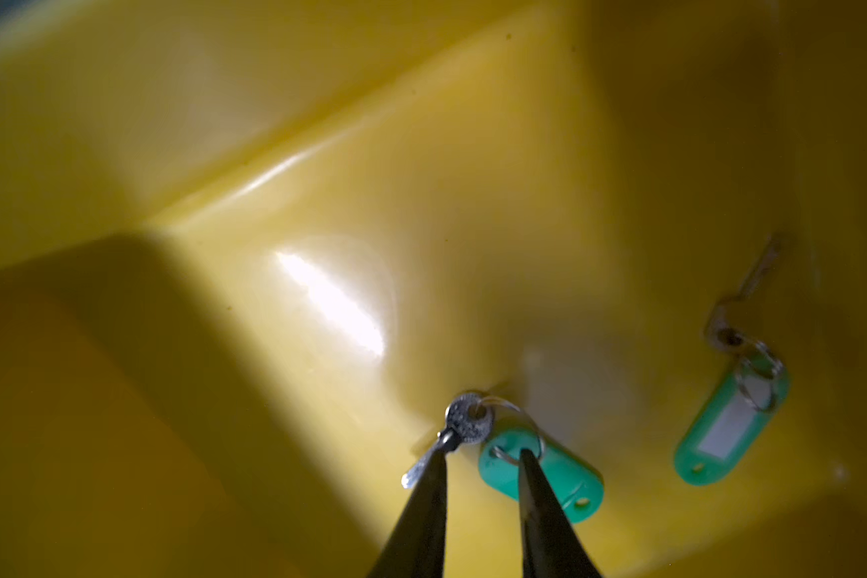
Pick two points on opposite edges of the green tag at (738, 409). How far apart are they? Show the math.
Physical span ≈ 4.8 cm
Opposite edges: (688, 482), (772, 363)
Apparent span = √((772 − 688)² + (482 − 363)²) = 146 px
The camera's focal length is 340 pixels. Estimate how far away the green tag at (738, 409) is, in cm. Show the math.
Distance from the camera = focal length × physical span ÷ apparent span = 340 × 4.8 ÷ 146 = 11.2 cm
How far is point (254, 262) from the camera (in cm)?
9.0
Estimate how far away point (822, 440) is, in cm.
12.1
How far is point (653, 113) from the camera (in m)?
0.089
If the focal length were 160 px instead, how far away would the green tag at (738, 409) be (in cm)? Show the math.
Distance from the camera = focal length × physical span ÷ apparent span = 160 × 4.8 ÷ 146 = 5.3 cm
